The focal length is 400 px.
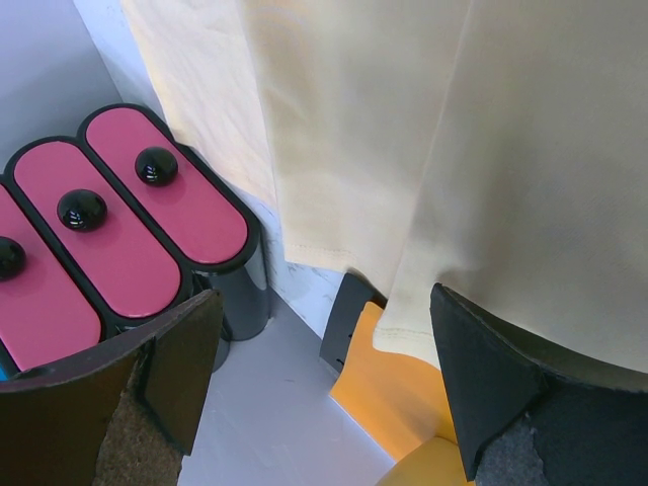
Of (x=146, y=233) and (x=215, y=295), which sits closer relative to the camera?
(x=215, y=295)

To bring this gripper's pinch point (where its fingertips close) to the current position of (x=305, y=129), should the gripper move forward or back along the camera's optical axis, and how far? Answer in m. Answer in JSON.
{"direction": "forward", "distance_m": 0.022}

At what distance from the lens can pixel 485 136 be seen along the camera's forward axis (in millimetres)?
106

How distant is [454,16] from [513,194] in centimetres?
4.9

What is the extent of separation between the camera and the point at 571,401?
62mm

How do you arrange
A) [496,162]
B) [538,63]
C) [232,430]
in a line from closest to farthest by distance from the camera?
[538,63]
[496,162]
[232,430]

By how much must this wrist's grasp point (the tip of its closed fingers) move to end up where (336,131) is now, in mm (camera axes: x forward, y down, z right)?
(7, -63, 4)

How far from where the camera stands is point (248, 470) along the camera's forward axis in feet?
1.259

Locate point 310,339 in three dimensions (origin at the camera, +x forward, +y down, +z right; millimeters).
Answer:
(448, 107, -22)

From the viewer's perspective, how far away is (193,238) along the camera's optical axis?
0.288 m

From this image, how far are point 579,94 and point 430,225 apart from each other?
0.064m

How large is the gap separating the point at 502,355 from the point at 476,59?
0.069 metres

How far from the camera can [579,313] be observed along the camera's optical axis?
0.389ft

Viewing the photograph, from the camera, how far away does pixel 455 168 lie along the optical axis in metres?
0.119

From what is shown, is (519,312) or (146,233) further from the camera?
(146,233)

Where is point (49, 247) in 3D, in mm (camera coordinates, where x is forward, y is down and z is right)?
(274, 2, -196)

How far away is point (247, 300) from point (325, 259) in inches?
5.92

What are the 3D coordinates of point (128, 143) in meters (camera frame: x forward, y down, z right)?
(0.319, -0.082, -0.163)

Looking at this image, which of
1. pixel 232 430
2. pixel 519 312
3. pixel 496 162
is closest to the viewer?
pixel 496 162

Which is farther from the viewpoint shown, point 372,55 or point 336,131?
point 336,131

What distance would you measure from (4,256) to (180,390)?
223 millimetres

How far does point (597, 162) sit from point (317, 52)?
0.093 metres

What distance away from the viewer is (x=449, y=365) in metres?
0.126

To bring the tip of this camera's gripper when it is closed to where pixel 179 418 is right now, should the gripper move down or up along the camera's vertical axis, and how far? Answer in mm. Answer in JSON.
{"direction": "down", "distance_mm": 28}

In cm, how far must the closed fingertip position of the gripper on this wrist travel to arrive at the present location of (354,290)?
7.3

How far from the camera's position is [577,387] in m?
0.061

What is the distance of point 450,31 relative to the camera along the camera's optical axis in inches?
3.73
